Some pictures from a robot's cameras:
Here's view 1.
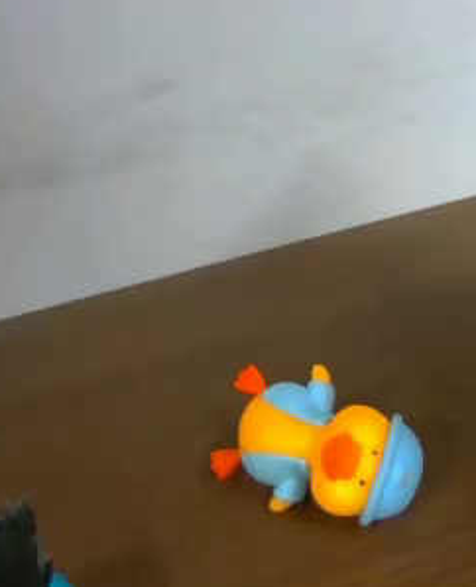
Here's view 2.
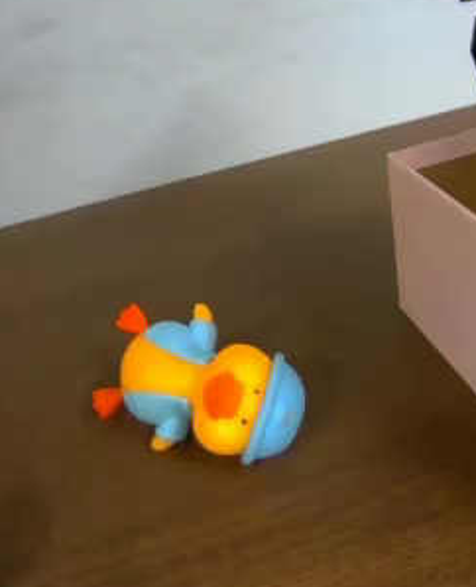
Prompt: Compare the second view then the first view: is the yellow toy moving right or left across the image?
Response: Right.

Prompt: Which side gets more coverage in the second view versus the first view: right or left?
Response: Right.

